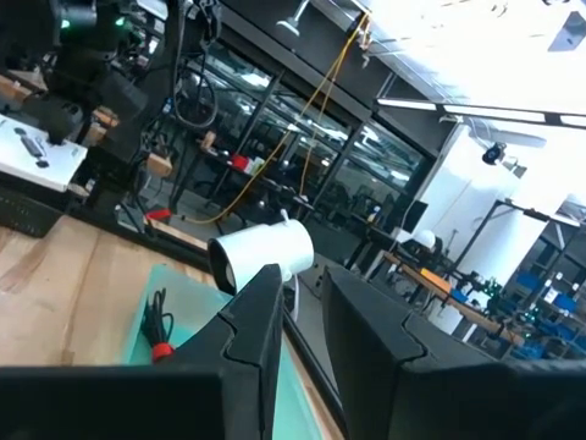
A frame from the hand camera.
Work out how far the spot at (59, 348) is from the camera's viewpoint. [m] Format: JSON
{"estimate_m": 0.365}
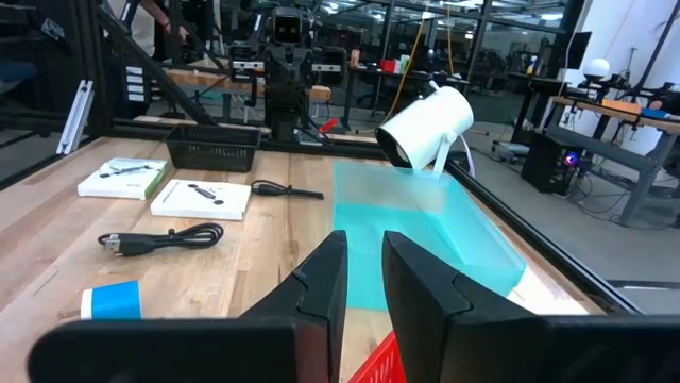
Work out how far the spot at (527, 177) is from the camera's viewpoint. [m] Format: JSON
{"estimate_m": 3.251}
